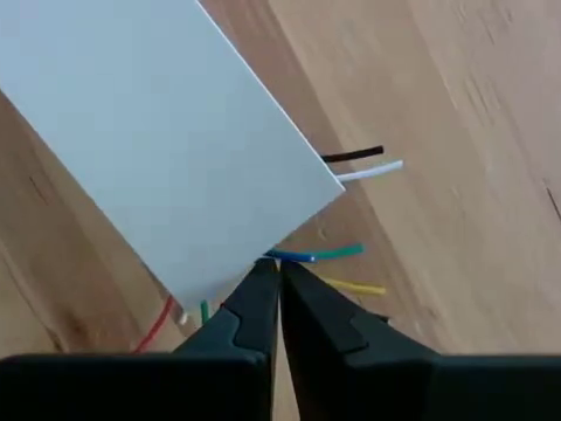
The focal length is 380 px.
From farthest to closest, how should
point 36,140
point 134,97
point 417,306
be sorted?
point 417,306 > point 36,140 > point 134,97

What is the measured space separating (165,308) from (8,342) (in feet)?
0.212

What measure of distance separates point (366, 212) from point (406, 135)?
0.033 m

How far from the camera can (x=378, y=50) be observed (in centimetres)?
14.4

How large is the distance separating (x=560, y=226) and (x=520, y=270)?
23mm

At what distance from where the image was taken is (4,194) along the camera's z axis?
0.441 feet

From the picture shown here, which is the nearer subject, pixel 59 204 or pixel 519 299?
pixel 59 204

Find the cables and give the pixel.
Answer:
[345, 250]

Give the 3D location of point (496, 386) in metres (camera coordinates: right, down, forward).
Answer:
(0.020, 0.016, 0.036)

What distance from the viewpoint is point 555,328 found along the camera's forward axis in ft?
0.531

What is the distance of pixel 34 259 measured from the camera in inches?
5.42

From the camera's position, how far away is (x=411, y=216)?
152mm

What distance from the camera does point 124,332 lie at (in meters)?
0.144

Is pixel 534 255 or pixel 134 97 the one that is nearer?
pixel 134 97

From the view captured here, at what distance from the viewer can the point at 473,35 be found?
148 mm

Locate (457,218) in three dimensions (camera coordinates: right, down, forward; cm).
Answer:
(6.8, 0.3, 15.4)

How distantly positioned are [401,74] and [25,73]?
125 mm

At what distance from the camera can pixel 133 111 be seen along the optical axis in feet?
0.312
